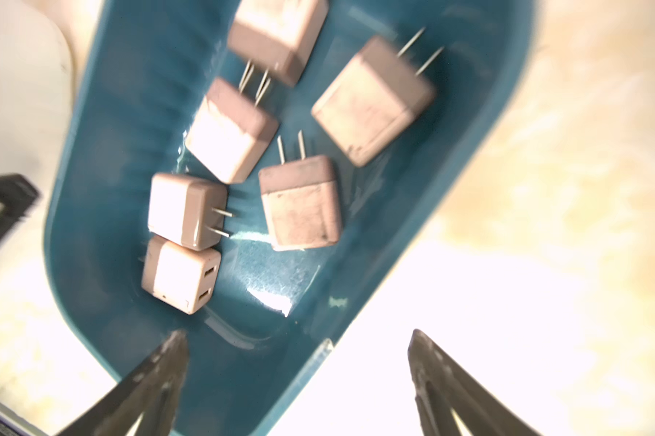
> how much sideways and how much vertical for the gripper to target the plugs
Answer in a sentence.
Shift it 0.0 inches left and 1.2 inches up.
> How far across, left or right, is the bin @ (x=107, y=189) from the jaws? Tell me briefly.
Maybe 5.0 inches left.
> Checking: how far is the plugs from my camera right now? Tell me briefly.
Approximately 5.3 inches.
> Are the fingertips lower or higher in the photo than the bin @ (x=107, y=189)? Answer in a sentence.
In the photo, the fingertips appear lower than the bin @ (x=107, y=189).
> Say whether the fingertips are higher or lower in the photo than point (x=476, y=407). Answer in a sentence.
In the photo, the fingertips appear higher than point (x=476, y=407).
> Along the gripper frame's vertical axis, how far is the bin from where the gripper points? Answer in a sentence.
Move 1.2 inches up.
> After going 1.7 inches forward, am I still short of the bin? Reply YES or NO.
YES.
